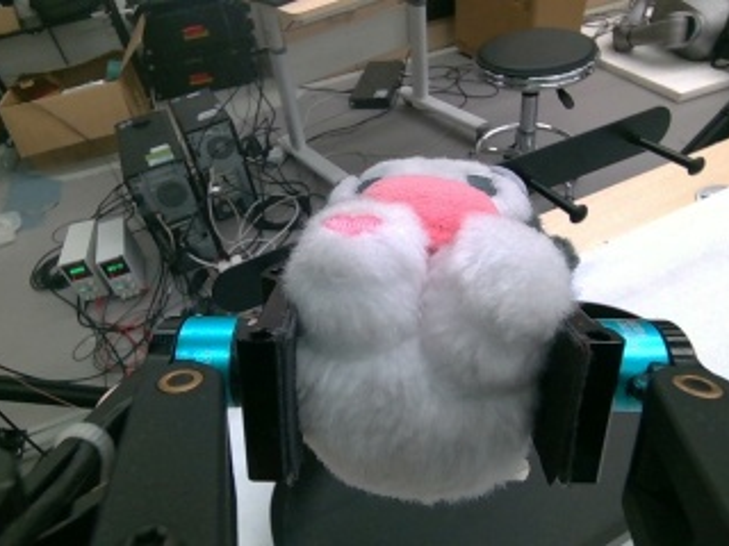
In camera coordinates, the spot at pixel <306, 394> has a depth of 0.09 m.
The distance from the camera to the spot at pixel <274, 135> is 2.04 m.
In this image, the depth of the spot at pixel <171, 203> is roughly 1.37 m.
